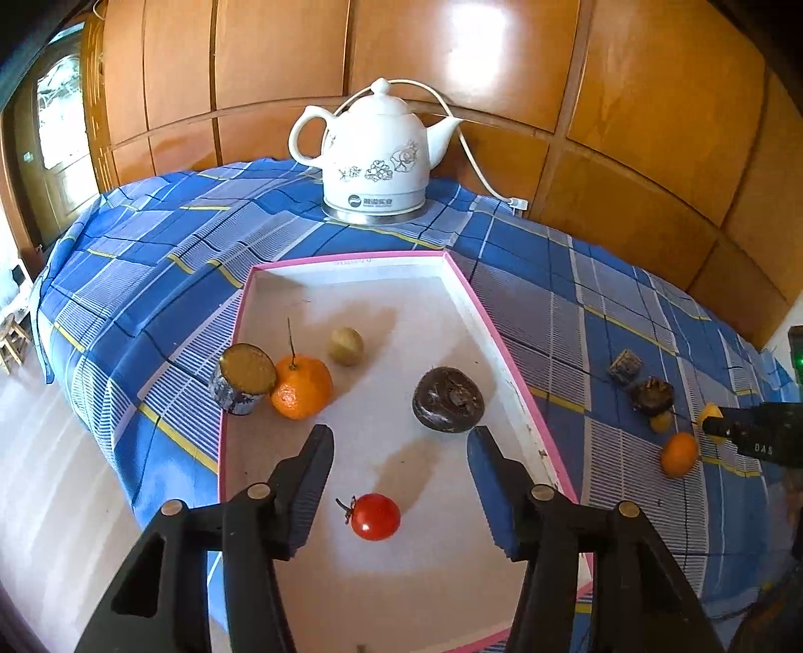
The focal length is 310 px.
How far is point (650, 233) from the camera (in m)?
0.399
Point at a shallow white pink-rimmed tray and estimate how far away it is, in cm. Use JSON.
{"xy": [433, 588], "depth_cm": 13.0}
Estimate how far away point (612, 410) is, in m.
0.225
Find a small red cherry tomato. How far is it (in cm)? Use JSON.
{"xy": [375, 518], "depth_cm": 13.5}
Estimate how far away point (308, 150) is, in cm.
53.3
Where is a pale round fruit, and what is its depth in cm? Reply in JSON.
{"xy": [347, 347], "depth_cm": 21.3}
